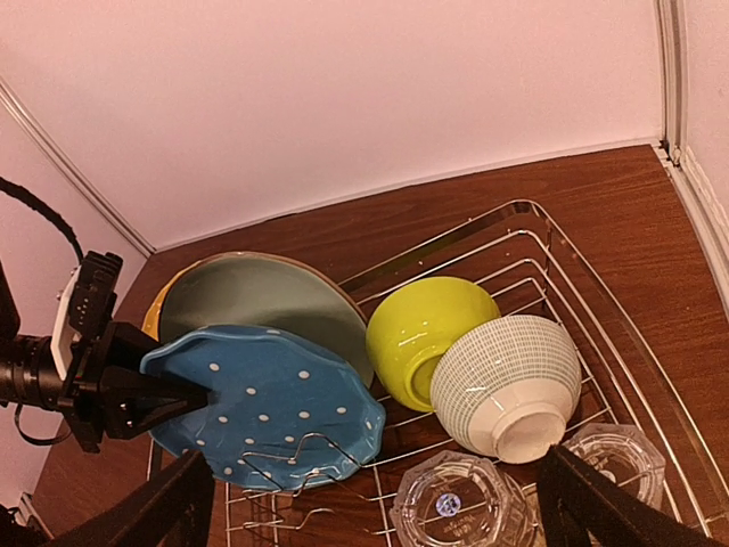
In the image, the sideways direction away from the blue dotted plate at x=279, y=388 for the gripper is right.
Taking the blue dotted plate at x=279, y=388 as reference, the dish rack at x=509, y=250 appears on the right side in the photo.
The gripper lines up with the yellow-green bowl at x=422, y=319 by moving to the right.
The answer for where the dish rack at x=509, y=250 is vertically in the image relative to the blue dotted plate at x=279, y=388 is up.
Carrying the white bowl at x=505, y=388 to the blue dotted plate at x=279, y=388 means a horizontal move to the left in the frame.
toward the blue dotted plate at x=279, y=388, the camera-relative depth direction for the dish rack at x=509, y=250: closer
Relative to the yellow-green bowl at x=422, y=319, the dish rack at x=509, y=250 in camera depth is farther.
